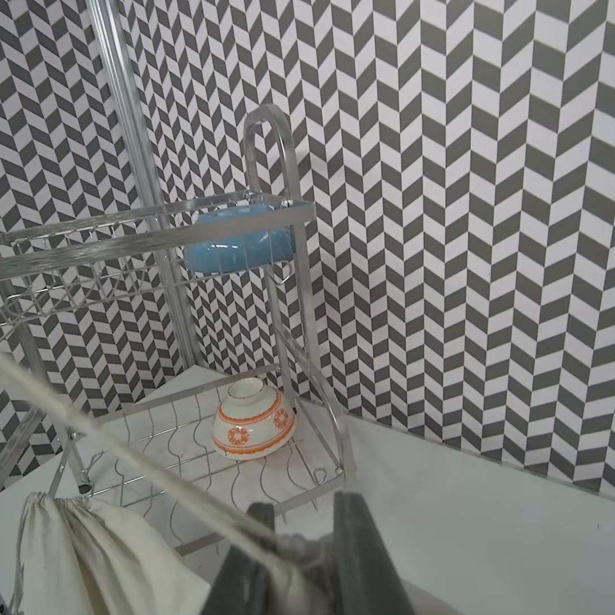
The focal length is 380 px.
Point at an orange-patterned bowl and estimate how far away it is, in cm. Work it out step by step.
Position in the image: (253, 428)
Endpoints: (219, 404), (287, 441)
Size in the image = √((287 − 219)² + (441 − 404)²) = 77 px
Physical size ≈ 9.6 cm
Depth = focal length × physical size ÷ size in the image = 380 × 9.6 ÷ 77 = 47.4 cm
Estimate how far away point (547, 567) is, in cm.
34.0
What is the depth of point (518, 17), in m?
0.316
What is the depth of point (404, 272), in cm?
46.4
